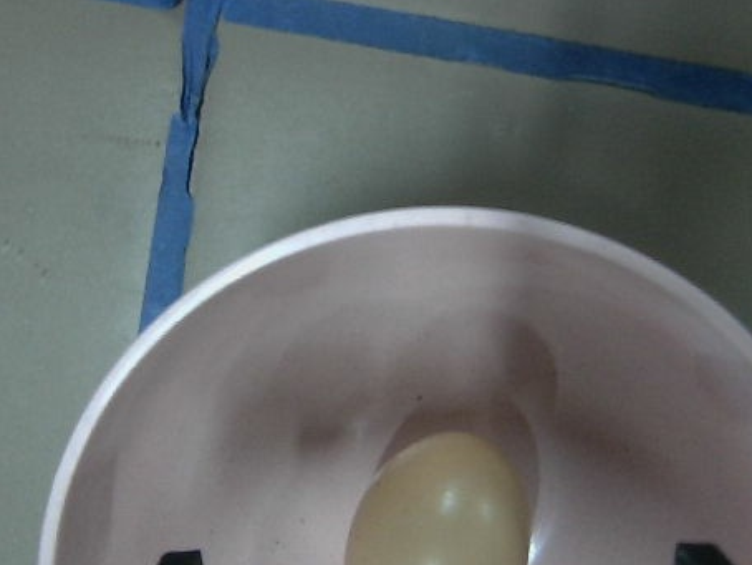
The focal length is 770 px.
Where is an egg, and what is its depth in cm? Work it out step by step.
Location: (438, 539)
Edge pixels: (347, 552), (527, 552)
Size in pixels = 527 − 347 = 180 px
Physical size ≈ 4.2 cm
Distance = focal length × physical size ÷ size in pixels = 770 × 4.2 ÷ 180 = 18.0 cm
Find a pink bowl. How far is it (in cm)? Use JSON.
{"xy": [234, 438], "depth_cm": 18.8}
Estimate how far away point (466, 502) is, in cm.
17.4
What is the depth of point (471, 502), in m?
0.174
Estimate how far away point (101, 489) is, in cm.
14.9
